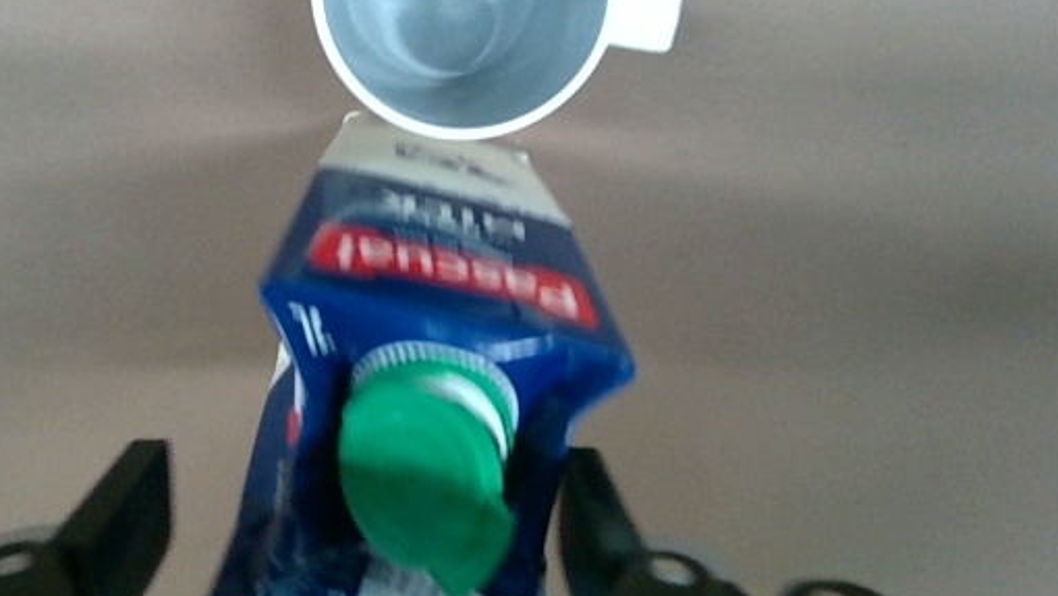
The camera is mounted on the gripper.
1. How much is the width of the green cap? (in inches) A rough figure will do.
1 inch
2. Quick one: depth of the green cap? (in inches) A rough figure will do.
5 inches
